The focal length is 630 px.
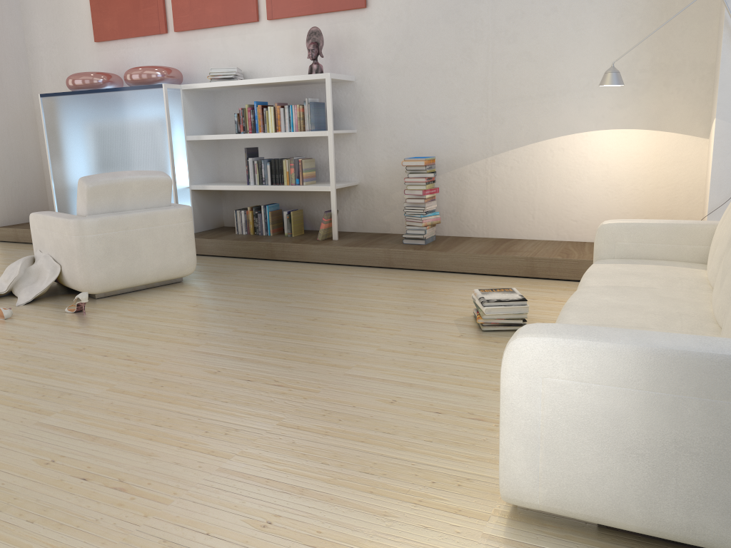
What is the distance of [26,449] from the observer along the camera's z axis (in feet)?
7.48

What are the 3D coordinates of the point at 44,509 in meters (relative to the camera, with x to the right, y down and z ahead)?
(-0.97, 0.71, 1.91)

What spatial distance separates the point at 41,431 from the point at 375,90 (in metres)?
4.05

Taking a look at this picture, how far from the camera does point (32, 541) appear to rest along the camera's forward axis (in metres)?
1.75

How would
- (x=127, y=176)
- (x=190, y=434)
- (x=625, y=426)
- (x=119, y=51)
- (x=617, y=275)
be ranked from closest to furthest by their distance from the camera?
(x=625, y=426), (x=190, y=434), (x=617, y=275), (x=127, y=176), (x=119, y=51)

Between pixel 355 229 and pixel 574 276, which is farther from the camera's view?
pixel 355 229

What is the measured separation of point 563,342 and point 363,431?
1007mm

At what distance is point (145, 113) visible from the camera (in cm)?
585

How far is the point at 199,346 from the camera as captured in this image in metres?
3.34

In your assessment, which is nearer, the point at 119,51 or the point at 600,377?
the point at 600,377

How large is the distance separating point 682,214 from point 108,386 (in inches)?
160

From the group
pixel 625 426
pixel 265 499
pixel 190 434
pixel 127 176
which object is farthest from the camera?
pixel 127 176

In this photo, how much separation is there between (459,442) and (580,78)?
3549 millimetres

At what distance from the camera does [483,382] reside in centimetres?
275

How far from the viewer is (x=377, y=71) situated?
550cm

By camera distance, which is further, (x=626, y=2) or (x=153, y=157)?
(x=153, y=157)

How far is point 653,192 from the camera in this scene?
15.6 ft

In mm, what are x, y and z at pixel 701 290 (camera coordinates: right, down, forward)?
(1427, 68, 2689)

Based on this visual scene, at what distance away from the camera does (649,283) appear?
110 inches

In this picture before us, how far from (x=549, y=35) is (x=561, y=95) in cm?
46

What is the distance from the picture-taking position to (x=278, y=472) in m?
2.07

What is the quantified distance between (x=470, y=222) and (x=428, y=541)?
397 cm

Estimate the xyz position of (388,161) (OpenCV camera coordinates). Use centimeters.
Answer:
(21, -100, 563)
